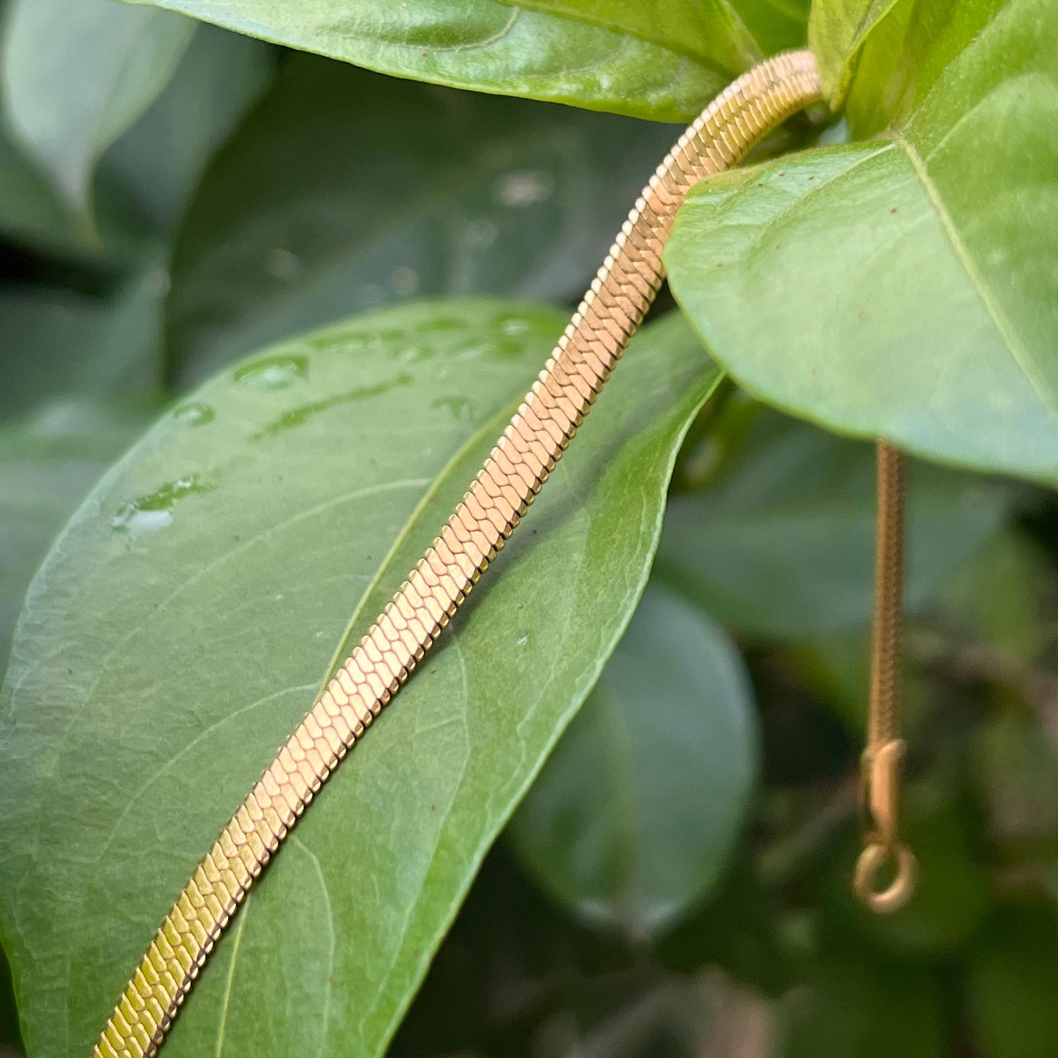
<question>camera to the gold hook clasp at x=884, y=832 distance pls
A rough figure will do. Answer in a sentence.</question>
<answer>In camera coordinates, the gold hook clasp at x=884, y=832 has a depth of 0.11 m.</answer>
<question>At what distance from the camera does the water droplet on leaf at x=156, y=506 appear? A rough figure will do. Answer in a sentence.</question>
<answer>From where the picture was taken, the water droplet on leaf at x=156, y=506 is about 0.10 m away.</answer>
<question>distance from camera to point x=744, y=612? A rough figure will do. Answer in a sentence.</question>
<answer>The picture puts point x=744, y=612 at a depth of 0.16 m.</answer>
<question>Determine whether point x=440, y=807 is located at a distance greater than 0.1 m from the camera. Yes or no?</question>
<answer>No.</answer>
<question>Guess how far point x=758, y=297 is from the lens. A rough figure will do. Answer in a sentence.</question>
<answer>The camera sees point x=758, y=297 at a depth of 0.08 m.</answer>
<question>need distance the water droplet on leaf at x=156, y=506 to the gold hook clasp at x=884, y=832
A rough figure will do. Answer in a sentence.</question>
<answer>The real-world distance between the water droplet on leaf at x=156, y=506 and the gold hook clasp at x=884, y=832 is approximately 0.06 m.</answer>
<question>Camera-to-point x=613, y=839 range? A rough figure will do. Answer in a sentence.</question>
<answer>The depth of point x=613, y=839 is 0.14 m.</answer>
